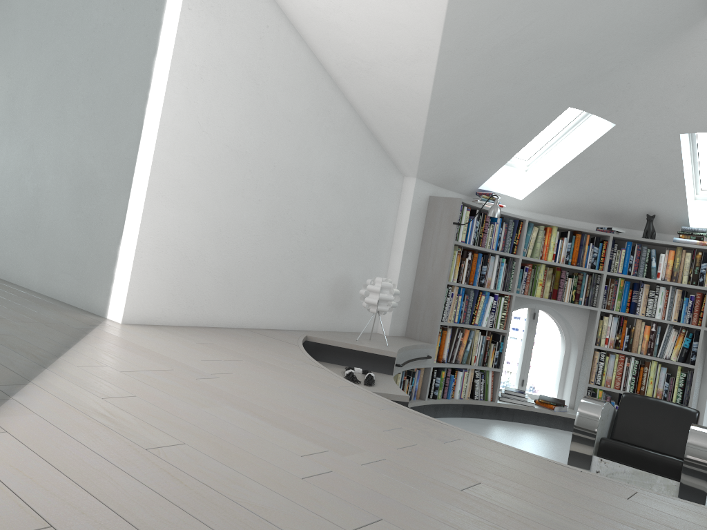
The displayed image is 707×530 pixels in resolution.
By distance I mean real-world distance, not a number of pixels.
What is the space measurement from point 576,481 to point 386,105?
3362mm

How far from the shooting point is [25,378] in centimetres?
214

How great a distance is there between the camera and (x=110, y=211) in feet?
12.7

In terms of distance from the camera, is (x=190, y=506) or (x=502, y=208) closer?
(x=190, y=506)

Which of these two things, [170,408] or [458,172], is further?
[458,172]

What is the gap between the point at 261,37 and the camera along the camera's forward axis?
420cm

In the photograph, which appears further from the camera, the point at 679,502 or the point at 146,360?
the point at 146,360

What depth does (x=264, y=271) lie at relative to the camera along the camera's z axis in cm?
448

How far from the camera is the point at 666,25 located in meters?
4.48

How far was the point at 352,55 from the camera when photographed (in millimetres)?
4437

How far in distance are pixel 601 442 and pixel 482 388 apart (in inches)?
80.6

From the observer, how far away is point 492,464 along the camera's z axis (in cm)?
211

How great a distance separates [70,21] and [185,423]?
3.79m

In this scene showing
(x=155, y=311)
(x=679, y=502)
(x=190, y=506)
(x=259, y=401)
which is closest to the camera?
(x=190, y=506)

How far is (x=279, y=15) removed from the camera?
430cm

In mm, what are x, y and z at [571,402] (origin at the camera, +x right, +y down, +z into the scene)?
(2326, 1667, 6534)

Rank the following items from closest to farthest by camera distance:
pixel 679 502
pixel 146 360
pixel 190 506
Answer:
pixel 190 506, pixel 679 502, pixel 146 360

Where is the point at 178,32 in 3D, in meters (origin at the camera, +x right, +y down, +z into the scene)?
(-1.06, -1.29, 3.70)

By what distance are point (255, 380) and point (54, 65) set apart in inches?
130

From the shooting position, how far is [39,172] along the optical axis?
456cm

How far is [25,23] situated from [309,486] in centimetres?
500

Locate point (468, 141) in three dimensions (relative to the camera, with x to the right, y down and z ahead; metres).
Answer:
(0.99, -0.91, 5.27)

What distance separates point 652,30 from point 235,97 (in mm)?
3062
